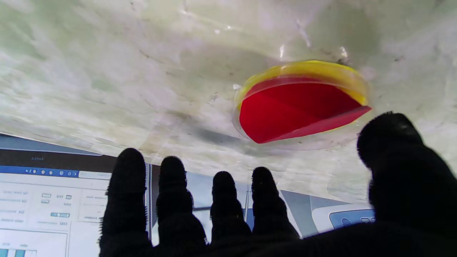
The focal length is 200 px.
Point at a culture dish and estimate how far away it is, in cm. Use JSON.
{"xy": [299, 103], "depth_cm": 11.2}
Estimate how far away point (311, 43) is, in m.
0.09
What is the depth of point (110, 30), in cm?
9.7
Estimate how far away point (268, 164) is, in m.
0.26
